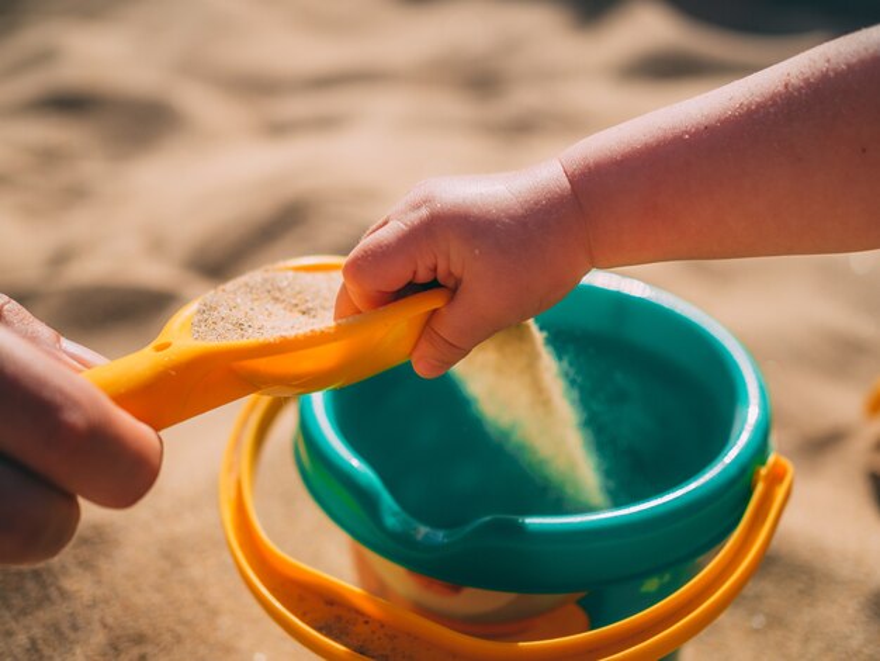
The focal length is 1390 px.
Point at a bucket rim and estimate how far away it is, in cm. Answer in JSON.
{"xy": [548, 528], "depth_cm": 42.7}
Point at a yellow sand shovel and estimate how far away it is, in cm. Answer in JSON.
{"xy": [262, 360], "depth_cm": 42.0}
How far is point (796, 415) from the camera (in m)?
0.62
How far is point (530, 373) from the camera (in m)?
0.50
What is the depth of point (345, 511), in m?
0.46
